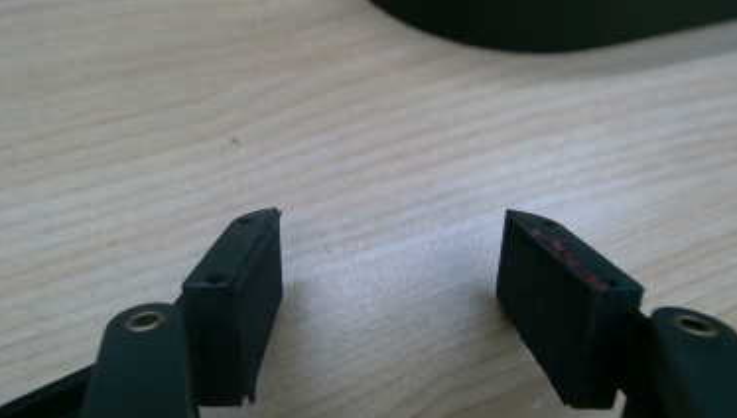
[request] Is the point at (113, 237) located more distant from the camera compared to the point at (249, 304)? Answer yes or no.
[reply] yes
[request] What's the length of the vector from the point at (339, 60) to the point at (113, 237)? (in cm) Just the number.
[reply] 9.6
[request] Tell me the distance from the viewpoint to the point at (111, 292). (in cm) Just the number.
[reply] 10.8
